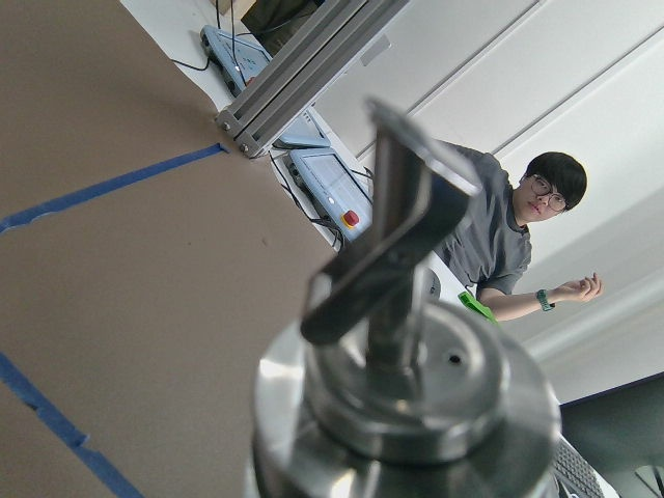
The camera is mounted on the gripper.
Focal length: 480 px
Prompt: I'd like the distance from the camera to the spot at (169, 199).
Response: ~432 mm.

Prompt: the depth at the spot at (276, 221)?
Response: ~553 mm.

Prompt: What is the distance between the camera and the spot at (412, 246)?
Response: ~123 mm.

